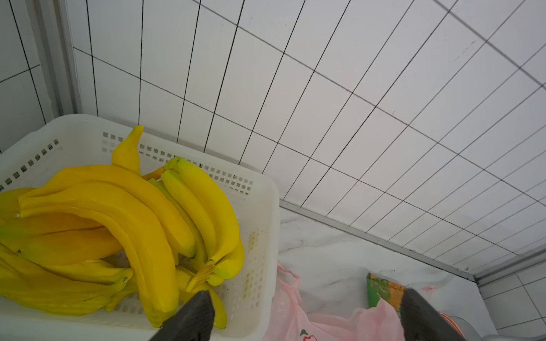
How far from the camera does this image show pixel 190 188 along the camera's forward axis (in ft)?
1.284

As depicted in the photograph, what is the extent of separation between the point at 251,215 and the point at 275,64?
26.8 centimetres

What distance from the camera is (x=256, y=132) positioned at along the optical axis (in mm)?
488

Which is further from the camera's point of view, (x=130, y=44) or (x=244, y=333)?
(x=130, y=44)

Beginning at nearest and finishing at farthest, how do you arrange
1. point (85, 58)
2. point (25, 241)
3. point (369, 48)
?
1. point (25, 241)
2. point (369, 48)
3. point (85, 58)

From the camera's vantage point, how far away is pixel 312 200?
23.24 inches

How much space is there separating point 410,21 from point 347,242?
445 mm

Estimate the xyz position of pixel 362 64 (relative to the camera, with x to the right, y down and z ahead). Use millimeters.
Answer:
(150, -165, 369)

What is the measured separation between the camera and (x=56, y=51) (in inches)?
17.01

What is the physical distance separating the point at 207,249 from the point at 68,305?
157 millimetres

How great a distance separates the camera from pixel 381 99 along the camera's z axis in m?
0.398

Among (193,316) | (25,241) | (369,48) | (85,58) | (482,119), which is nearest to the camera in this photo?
(193,316)

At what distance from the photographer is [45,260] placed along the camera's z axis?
0.282 m

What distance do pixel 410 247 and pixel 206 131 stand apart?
25.13 inches

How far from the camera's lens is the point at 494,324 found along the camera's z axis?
63.0 cm

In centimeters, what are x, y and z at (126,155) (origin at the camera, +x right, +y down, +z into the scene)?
(-20.6, -2.1, 35.5)

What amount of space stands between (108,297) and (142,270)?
4.2cm

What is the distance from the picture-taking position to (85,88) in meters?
0.490

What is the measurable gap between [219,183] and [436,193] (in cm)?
49.1

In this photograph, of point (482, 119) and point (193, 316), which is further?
point (482, 119)

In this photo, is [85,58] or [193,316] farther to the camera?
[85,58]

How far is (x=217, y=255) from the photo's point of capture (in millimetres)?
343

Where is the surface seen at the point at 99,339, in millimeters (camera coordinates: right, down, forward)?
(-163, 150, 241)
